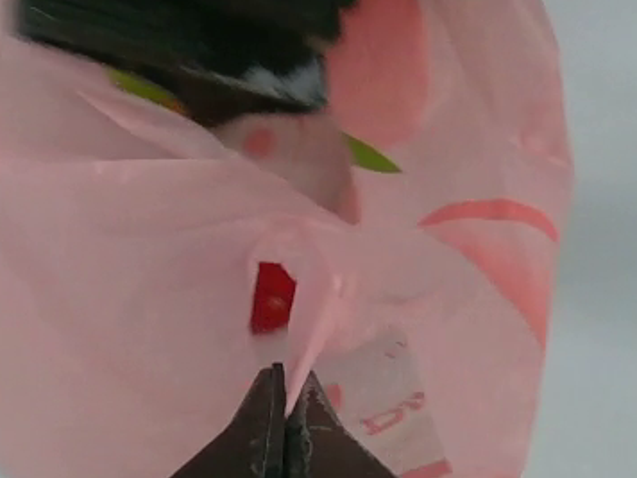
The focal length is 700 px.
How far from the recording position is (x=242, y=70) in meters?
0.218

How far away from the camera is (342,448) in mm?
98

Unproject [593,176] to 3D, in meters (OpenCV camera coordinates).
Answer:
(0.136, -0.030, 0.354)

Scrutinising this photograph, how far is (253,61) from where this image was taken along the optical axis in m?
0.220

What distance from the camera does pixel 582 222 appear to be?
0.350m

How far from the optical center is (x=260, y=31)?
0.220m

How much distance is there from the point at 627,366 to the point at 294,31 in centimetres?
23.1

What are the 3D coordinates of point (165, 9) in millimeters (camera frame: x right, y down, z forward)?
(-43, -64, 201)

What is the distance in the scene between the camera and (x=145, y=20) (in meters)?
0.198

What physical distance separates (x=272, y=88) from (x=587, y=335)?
20.7cm

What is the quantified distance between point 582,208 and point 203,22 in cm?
22.3

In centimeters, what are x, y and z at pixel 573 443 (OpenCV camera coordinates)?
(12.2, 9.8, 33.0)

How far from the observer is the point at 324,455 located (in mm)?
94

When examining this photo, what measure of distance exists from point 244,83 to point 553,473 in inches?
9.30

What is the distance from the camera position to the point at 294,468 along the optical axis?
9.0cm

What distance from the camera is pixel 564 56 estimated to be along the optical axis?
14.46 inches
